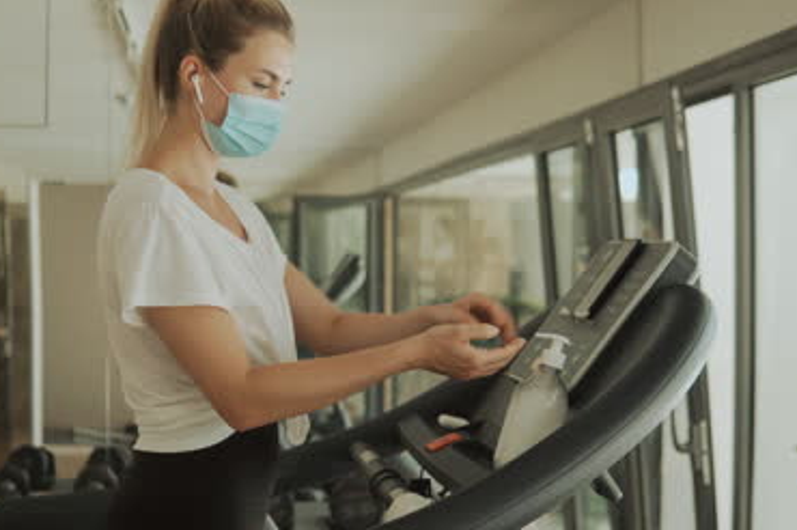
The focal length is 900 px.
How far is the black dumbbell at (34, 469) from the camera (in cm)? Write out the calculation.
Edges: (7, 462), (55, 462)
Physical size ≈ 18.1 cm
Size in the image = 55 - 7 = 48 px
Distance = focal length × physical size / size in the image = 900 × 18.1 / 48 = 339.4 cm
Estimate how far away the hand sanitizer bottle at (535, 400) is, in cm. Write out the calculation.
Edges: (545, 332), (503, 466)
Physical size ≈ 17.0 cm
Size in the image = √((545 - 503)² + (466 - 332)²) = 140 px
Distance = focal length × physical size / size in the image = 900 × 17.0 / 140 = 109.3 cm
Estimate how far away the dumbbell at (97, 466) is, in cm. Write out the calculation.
Edges: (74, 489), (127, 453)
Physical size ≈ 22.6 cm
Size in the image = √((127 - 74)² + (489 - 453)²) = 64 px
Distance = focal length × physical size / size in the image = 900 × 22.6 / 64 = 317.8 cm
